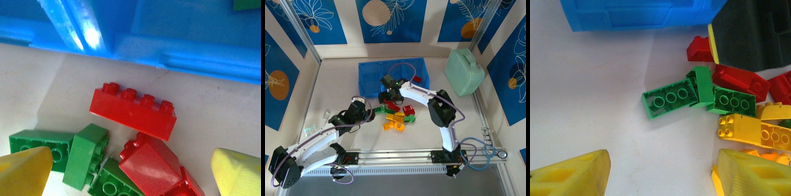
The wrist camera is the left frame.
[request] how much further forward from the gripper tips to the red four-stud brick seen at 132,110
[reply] 1.2 inches
